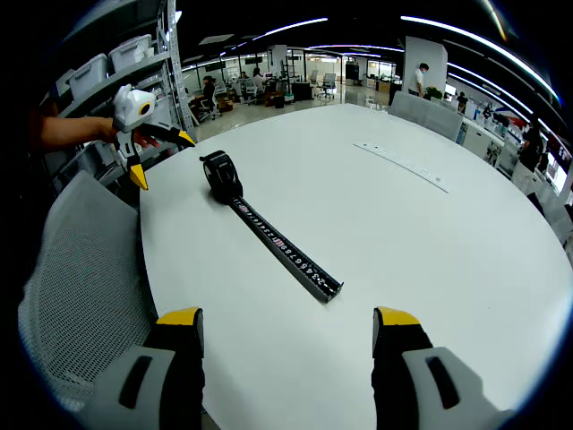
What's the as-the-crow-flies distance from the spot at pixel (264, 361) to the spot at pixel (320, 204)?
A) 176mm
B) 361mm
C) 252mm
C

Report the point-to-point distance between the spot at pixel (377, 279) and the spot at pixel (205, 285).
A) 396mm
B) 127mm
C) 224mm
C

Find the depth of the spot at pixel (195, 166).
A) 473mm
B) 109mm
C) 227mm
D) 983mm
A

Let me know the depth of the spot at pixel (377, 279).
A) 942mm
B) 450mm
C) 215mm
C

From the camera, how far is the spot at pixel (340, 250)?
A) 252mm
B) 126mm
A

Out of the spot at pixel (205, 285) and the spot at pixel (431, 136), which is closer in?
A) the spot at pixel (205, 285)
B) the spot at pixel (431, 136)
A

the depth at the spot at pixel (320, 204)?
A) 527mm
B) 321mm
C) 865mm
B

Give me the range from the camera to the spot at pixel (264, 361).
A) 53mm
B) 31mm
C) 157mm
D) 91mm
C

